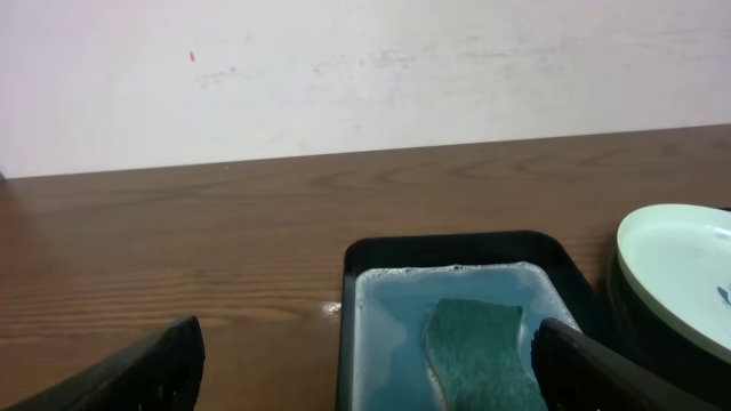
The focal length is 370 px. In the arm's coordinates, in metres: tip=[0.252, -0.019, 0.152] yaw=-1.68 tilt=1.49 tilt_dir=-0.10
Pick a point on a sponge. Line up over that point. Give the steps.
Sponge: pixel (480, 349)
Going straight down, the gripper lands: below the image
Error right in the image: about 0.072 m
Error up in the image: about 0.103 m
Image right, in the arm's axes = (cos(yaw), sin(yaw)) = (cos(-1.68), sin(-1.68)) = (-0.109, -0.994)
Image up, in the arm's axes = (-sin(yaw), cos(yaw)) = (0.994, -0.109)
Move = error right * image right + error up * image up = 0.072 * (-0.109, -0.994) + 0.103 * (0.994, -0.109) = (0.095, -0.083) m
New position = tip + move = (0.252, -0.019) + (0.095, -0.083) = (0.347, -0.102) m
Distance to move = sqrt(0.095^2 + (-0.083)^2) = 0.126 m
Already lined up (within 0.02 m)? 0.126 >= 0.02, so no
